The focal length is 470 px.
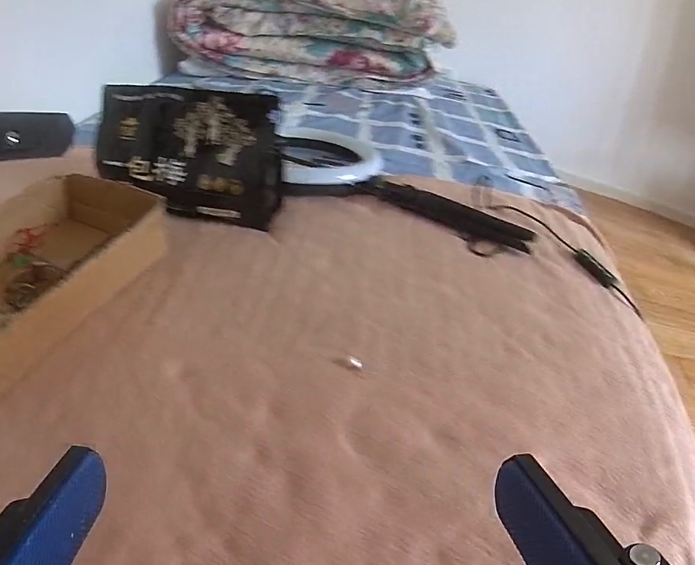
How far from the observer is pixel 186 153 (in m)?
0.504

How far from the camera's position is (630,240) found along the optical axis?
147.9cm

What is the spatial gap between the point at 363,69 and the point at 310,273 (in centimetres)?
90.2

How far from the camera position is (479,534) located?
0.268 metres

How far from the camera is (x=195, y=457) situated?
286mm

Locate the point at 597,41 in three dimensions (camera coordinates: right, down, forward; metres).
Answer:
(0.958, -0.910, 1.428)

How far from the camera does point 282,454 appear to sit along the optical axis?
0.985 ft

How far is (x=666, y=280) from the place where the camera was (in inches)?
50.90

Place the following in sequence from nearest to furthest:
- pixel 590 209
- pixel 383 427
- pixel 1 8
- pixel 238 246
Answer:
pixel 383 427, pixel 238 246, pixel 1 8, pixel 590 209

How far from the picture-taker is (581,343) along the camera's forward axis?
439mm

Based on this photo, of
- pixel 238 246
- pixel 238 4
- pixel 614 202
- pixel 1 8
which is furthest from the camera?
pixel 614 202

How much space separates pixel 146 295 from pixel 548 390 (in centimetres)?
37.5

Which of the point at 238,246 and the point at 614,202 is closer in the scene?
the point at 238,246

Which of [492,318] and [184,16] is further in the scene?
[184,16]

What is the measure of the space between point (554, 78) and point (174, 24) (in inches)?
52.22

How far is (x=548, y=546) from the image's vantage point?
81mm

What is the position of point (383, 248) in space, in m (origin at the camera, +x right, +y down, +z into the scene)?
(0.041, -0.038, 0.529)

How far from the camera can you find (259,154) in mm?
490

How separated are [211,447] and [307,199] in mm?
377

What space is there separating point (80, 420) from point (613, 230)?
1712 mm

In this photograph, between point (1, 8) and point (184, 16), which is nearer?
point (1, 8)

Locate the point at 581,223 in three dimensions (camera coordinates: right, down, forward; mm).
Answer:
(372, -96, 678)

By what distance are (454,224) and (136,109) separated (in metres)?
0.414
